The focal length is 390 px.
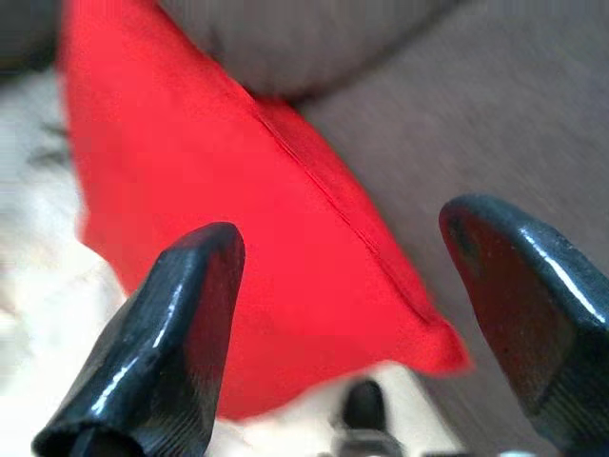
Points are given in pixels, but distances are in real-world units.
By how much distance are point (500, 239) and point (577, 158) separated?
0.210 m

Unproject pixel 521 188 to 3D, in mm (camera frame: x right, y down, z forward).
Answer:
(137, -22, 238)

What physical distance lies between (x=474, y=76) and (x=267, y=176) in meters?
0.153

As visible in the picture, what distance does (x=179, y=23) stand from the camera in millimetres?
243

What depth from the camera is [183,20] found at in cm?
23.8

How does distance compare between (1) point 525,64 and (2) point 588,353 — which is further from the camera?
(1) point 525,64

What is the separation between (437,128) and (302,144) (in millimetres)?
91

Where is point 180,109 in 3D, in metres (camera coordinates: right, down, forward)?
(-0.081, -0.076, 0.255)

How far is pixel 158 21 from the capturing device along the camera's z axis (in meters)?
0.271

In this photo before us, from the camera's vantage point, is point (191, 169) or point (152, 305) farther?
point (191, 169)

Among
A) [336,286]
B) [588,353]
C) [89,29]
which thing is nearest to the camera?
[588,353]

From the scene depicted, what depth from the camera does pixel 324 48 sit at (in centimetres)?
25.0

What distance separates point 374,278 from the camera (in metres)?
0.223

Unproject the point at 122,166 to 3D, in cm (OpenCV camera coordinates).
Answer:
(-13.5, -4.3, 28.7)

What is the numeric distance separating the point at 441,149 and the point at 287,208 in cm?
10.9

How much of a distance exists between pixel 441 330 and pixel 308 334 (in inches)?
3.11

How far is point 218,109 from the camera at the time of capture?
25.2 centimetres

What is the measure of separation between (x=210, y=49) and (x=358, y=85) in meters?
0.102

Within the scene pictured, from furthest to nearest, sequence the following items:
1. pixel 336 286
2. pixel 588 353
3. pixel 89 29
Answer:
pixel 89 29 → pixel 336 286 → pixel 588 353

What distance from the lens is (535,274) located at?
0.065 metres

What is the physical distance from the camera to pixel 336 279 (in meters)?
0.227

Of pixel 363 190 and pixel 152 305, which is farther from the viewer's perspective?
pixel 363 190

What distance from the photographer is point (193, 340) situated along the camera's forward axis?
0.063 m
